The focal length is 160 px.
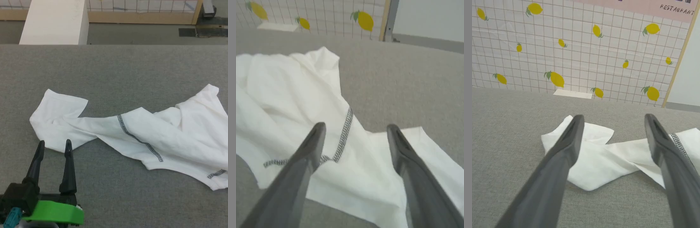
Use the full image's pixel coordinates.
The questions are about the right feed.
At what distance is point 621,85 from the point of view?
937 mm

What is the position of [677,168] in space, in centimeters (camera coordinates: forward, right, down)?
(6.9, 4.3, 2.6)

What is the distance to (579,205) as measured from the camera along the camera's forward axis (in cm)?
20.4

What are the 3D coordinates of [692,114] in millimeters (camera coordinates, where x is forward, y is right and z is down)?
(434, 320, 1)

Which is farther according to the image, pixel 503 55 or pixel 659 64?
pixel 503 55

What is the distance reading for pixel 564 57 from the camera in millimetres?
899

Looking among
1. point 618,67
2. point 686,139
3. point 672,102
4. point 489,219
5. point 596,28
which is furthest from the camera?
point 672,102

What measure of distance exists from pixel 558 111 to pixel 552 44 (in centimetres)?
62.5

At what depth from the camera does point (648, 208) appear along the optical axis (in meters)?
0.20

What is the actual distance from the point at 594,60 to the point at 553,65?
0.24 metres

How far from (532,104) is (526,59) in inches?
25.22

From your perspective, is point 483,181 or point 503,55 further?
point 503,55

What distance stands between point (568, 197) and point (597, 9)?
82.6 cm

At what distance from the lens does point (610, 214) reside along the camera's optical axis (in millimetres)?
196

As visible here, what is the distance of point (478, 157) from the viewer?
0.26 m

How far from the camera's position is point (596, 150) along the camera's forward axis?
254 mm

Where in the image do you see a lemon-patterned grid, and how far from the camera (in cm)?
[564, 54], 88.8 cm

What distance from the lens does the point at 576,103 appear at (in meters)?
0.43
